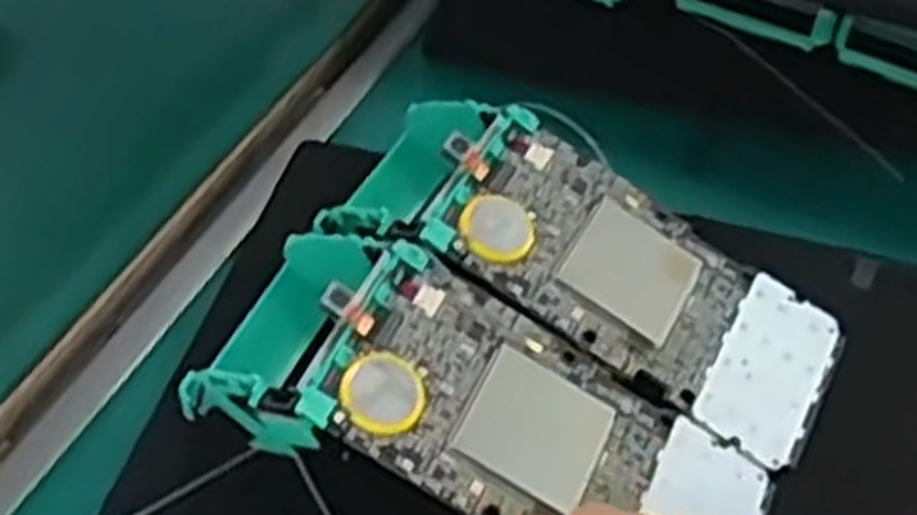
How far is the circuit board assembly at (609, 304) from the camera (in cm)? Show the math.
Edges: (386, 154), (825, 387)
Real span ≈ 16.7 cm
Apparent span = √((825 - 386)² + (387 - 154)²) = 497 px
Focal length ≈ 1170 px
Depth = focal length · real span / apparent span = 1170 · 16.7 / 497 = 39.3 cm
